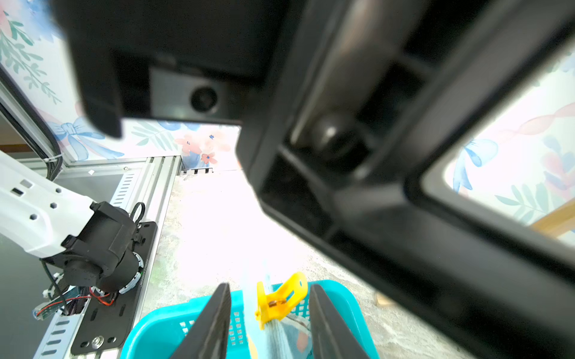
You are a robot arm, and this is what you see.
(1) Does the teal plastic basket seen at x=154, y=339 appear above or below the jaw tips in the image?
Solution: The teal plastic basket seen at x=154, y=339 appears below the jaw tips in the image.
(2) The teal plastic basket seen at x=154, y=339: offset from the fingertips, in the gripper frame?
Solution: It's 0.139 m to the left, 0.169 m down and 0.066 m forward.
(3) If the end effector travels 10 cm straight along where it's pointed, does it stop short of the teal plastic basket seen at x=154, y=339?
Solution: no
